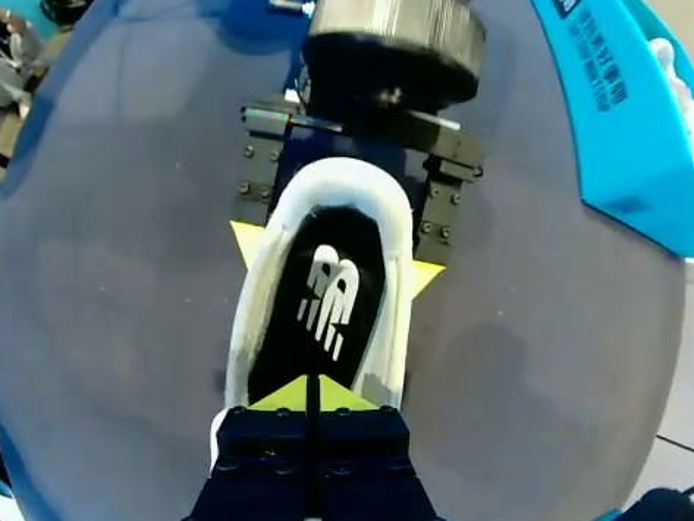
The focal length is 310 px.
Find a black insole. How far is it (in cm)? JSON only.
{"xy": [291, 354], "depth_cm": 16.6}
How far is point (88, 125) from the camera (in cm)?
22.4
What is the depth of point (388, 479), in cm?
6.2
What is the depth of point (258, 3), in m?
0.23
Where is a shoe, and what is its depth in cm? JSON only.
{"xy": [324, 303], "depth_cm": 16.9}
